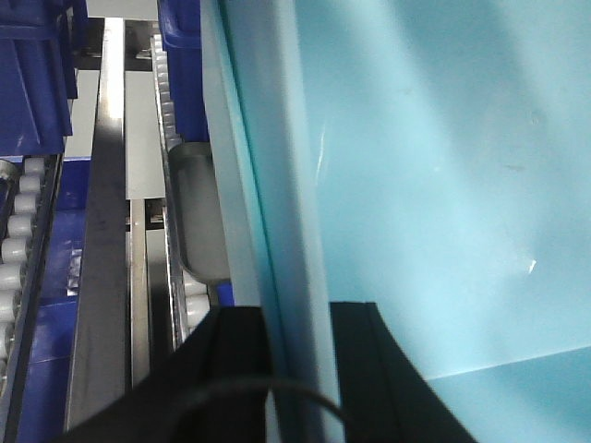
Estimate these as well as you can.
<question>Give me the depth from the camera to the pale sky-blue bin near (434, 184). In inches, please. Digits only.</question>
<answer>8.5</answer>
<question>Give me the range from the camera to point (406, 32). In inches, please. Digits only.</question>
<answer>8.3</answer>
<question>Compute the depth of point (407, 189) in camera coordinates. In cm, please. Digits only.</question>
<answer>21.2</answer>
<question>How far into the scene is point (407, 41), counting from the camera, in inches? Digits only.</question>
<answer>8.3</answer>
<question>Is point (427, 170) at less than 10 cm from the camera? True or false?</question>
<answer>false</answer>
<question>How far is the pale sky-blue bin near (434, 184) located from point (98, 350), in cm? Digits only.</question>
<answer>29.5</answer>
